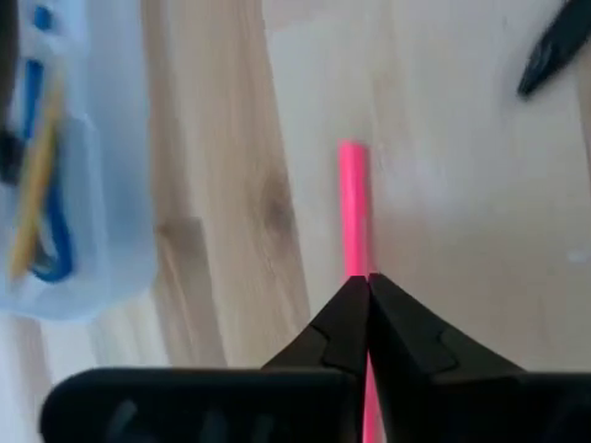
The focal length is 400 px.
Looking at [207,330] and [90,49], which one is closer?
[90,49]

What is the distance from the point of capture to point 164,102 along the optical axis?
0.544ft

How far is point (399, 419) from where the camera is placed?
0.237ft

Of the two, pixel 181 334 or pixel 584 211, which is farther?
pixel 181 334

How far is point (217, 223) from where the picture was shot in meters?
0.157

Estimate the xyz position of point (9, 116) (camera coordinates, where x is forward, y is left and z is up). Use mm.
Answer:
(196, 131, 49)

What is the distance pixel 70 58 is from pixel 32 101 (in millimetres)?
27

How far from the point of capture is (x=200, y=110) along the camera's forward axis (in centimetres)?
15.6

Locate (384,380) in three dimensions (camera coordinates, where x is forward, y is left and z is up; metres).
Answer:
(0.083, -0.019, -0.034)

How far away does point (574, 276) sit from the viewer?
0.313 feet

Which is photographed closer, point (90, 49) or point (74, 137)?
point (90, 49)

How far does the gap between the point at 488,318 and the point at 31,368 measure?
25.1 centimetres

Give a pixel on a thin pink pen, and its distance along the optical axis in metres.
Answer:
(353, 209), 0.123 metres

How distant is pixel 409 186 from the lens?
11.6 centimetres

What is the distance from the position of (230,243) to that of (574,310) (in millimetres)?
113

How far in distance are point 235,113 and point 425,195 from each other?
2.95 inches

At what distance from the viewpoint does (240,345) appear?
0.512 ft

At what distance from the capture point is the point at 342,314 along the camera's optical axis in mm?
78
